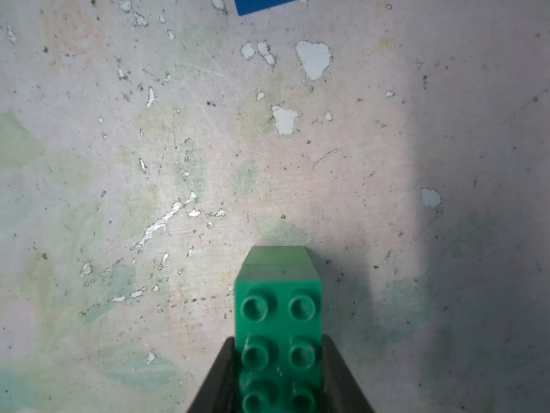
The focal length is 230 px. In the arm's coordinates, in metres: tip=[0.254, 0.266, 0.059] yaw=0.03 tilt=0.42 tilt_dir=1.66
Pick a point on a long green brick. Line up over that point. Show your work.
Long green brick: pixel (278, 307)
Going straight down, the gripper lands at: (273, 345)
Gap right in the picture ≈ 0.003 m
Gap up in the picture ≈ 0.021 m
Picture right, in the arm's axes = (cos(yaw), sin(yaw)) = (cos(0.03), sin(0.03)) = (1.000, 0.030)
Picture up, in the arm's axes = (-sin(yaw), cos(yaw)) = (-0.030, 1.000)
Move = gap right × picture right + gap up × picture up = 0.003 × (1.000, 0.030) + 0.021 × (-0.030, 1.000) = (0.002, 0.021) m
Target = tip + move = (0.254, 0.266) + (0.002, 0.021) = (0.256, 0.287) m
Distance to move = √(0.002² + 0.021²) = 0.021 m
Lined up already (within 0.02 m)? 0.021 ≥ 0.02, so no
